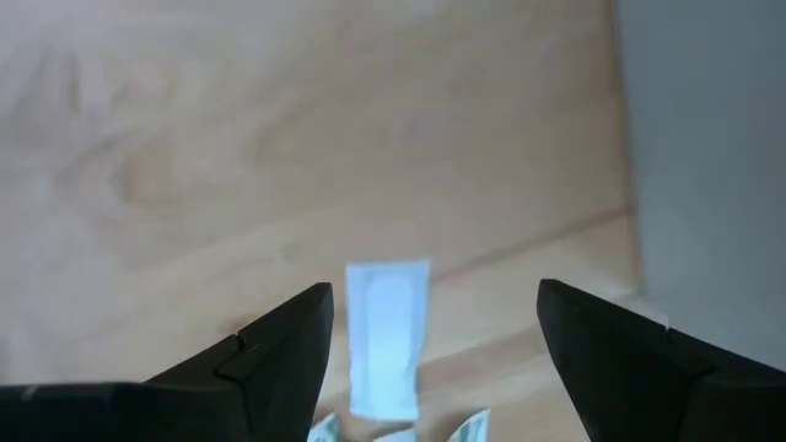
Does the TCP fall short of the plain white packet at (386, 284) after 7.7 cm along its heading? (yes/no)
No
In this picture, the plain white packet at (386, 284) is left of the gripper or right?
Left
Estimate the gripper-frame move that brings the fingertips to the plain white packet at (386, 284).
1.5 cm left / 2.4 cm down / 5.0 cm forward
